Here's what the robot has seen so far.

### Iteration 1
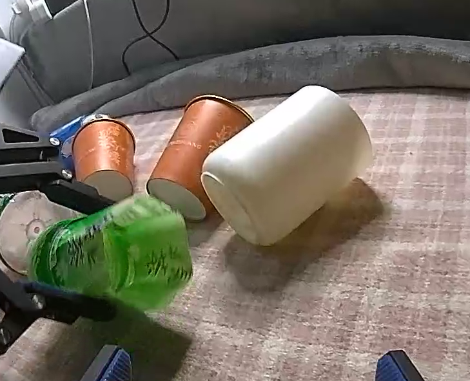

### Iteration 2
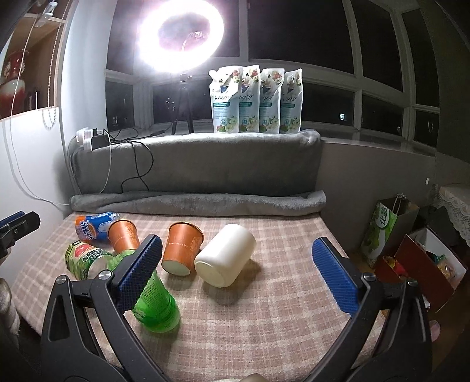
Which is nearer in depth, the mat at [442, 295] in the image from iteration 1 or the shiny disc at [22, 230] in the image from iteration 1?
The nearer one is the mat.
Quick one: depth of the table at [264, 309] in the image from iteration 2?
Somewhere near 22.1 centimetres.
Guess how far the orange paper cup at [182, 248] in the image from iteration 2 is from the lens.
It's about 28.1 centimetres away.
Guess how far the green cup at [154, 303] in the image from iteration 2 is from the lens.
I'd estimate 16.4 centimetres.
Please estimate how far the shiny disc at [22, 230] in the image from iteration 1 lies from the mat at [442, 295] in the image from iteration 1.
About 30.8 centimetres, straight-line.
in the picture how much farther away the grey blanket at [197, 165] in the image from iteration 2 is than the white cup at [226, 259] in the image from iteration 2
Roughly 21.8 centimetres farther from the camera.
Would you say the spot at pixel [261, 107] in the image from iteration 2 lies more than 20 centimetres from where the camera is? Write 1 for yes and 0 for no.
1
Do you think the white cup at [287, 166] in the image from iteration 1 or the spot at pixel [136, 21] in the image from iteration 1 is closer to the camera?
The nearer one is the white cup at [287, 166] in the image from iteration 1.
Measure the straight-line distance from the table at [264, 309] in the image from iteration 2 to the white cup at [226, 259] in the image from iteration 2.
Approximately 9.8 centimetres.
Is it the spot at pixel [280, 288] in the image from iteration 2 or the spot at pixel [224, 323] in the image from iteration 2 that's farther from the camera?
The spot at pixel [280, 288] in the image from iteration 2 is the more distant one.
